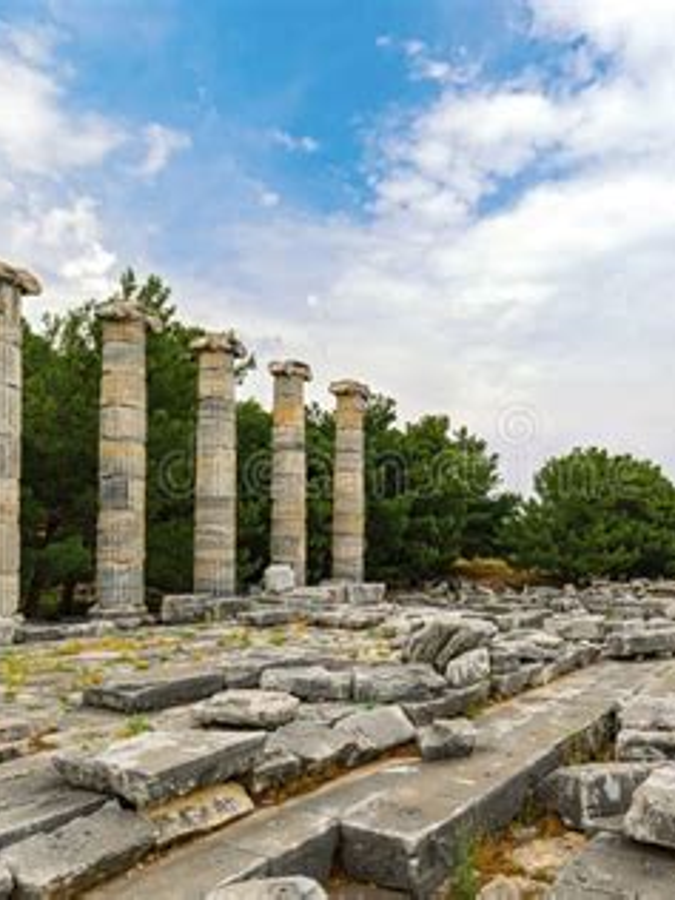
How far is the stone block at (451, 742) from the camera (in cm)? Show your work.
Edges: (416, 742), (479, 734)
Actual size: about 36.9 cm
Size in pixels = sqrt((479 - 416)^2 + (742 - 734)^2) = 64 px
Focal length: about 770 px
Depth = focal length * actual size / size in pixels = 770 * 36.9 / 64 = 444.0 cm
